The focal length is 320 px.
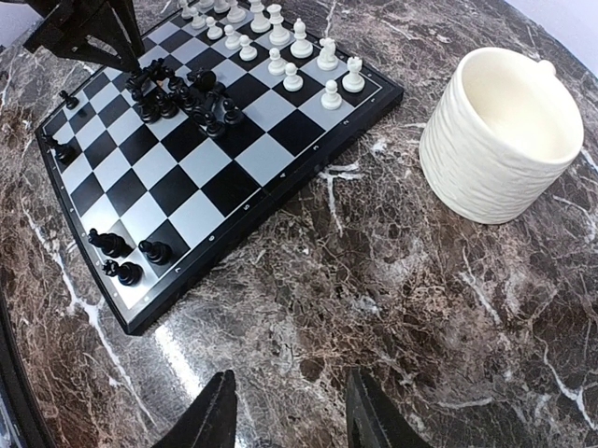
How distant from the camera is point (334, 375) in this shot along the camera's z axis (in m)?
0.19

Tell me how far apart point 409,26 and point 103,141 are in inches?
12.98

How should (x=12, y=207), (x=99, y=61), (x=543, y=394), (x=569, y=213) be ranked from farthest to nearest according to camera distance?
(x=12, y=207) > (x=99, y=61) > (x=569, y=213) > (x=543, y=394)

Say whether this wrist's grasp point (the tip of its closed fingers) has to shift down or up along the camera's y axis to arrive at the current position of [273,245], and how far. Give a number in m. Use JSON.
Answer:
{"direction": "up", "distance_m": 0.038}

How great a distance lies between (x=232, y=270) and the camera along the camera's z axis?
22.0 centimetres

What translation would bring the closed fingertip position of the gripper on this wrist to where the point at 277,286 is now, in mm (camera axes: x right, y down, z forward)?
(-9, -11, 119)

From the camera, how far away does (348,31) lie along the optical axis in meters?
0.29

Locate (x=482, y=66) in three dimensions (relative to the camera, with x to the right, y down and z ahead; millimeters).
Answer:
(124, -102, 164)

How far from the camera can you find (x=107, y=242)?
0.674ft

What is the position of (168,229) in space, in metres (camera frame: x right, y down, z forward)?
(-0.087, 0.003, 0.217)

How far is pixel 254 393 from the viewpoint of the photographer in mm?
191

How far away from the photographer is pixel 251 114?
9.46 inches

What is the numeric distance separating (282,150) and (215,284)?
0.11 meters

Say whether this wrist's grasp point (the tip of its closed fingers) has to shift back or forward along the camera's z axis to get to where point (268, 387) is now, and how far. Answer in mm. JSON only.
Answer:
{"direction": "forward", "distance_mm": 97}

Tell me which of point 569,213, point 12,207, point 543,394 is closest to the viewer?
point 543,394

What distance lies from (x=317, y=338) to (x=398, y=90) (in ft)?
0.66

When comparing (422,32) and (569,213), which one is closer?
(569,213)

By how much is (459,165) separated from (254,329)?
0.17 metres

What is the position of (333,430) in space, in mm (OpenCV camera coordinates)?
(28, 133, 177)

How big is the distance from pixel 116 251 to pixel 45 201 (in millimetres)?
142

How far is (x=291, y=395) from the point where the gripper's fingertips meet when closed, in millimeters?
111

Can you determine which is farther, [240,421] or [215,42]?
[215,42]

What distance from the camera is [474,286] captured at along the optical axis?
19.5 cm

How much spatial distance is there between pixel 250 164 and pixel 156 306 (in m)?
0.12

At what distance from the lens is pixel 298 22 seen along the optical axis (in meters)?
0.23

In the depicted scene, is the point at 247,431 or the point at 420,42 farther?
the point at 420,42

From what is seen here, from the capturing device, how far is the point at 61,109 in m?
0.28
